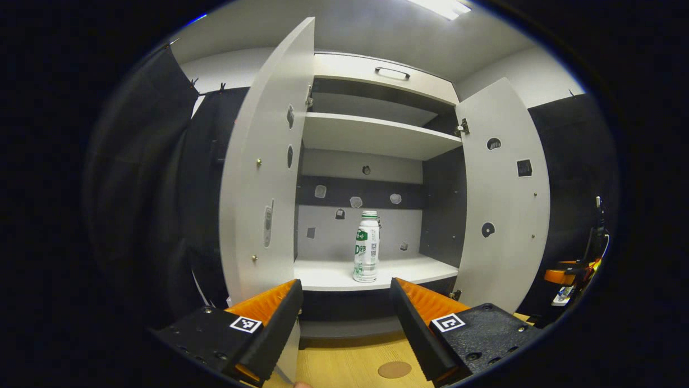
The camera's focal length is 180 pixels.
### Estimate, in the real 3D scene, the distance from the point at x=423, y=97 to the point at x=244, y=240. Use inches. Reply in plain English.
24.6 inches or so.

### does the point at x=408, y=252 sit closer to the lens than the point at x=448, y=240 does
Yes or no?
no

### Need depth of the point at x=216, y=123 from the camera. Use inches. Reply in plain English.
28.0 inches from the camera.

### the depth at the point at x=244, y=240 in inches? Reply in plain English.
The camera is 4.8 inches from the point at x=244, y=240.

